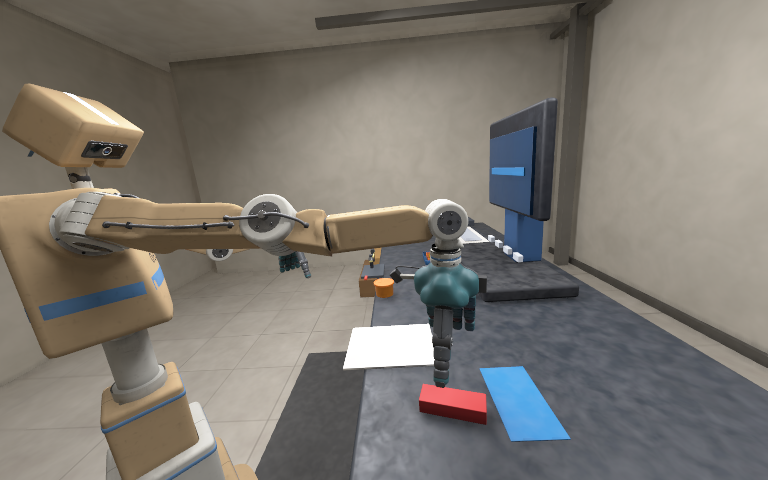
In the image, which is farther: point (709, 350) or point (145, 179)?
point (145, 179)

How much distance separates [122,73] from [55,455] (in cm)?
411.3

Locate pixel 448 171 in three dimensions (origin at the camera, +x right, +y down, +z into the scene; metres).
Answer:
(0.968, -1.028, 4.253)

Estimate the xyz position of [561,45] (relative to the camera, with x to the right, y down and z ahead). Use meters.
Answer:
(2.387, -2.616, 3.813)

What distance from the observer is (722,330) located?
7.070 feet

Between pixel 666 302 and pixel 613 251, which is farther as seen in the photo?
pixel 613 251

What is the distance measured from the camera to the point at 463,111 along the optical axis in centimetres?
404.6

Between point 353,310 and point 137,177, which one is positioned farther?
point 137,177

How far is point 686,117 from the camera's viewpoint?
90.86 inches

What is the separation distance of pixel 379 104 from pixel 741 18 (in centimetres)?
330.5

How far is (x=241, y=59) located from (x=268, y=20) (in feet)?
3.559

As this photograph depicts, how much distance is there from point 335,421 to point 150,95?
4.881m

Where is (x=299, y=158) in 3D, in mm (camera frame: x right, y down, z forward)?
(-1273, -1228, 4271)

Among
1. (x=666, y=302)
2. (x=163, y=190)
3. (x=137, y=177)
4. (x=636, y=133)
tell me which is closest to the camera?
(x=666, y=302)

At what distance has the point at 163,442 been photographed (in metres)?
0.822

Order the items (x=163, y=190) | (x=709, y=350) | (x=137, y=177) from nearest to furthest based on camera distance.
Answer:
(x=709, y=350)
(x=137, y=177)
(x=163, y=190)

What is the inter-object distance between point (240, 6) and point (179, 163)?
262.8 cm

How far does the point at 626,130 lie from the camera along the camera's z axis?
2.902m

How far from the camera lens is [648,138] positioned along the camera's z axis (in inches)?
104.76

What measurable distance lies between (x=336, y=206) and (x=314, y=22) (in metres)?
2.301

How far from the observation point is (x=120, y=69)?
3.559 metres

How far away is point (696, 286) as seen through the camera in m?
2.322

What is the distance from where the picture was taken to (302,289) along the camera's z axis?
3.816m
